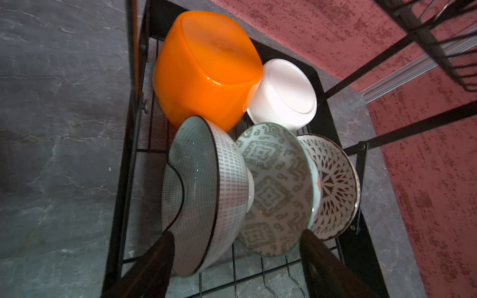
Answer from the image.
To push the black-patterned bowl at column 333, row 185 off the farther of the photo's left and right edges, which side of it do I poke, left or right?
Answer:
right
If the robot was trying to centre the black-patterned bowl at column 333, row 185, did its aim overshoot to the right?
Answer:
no
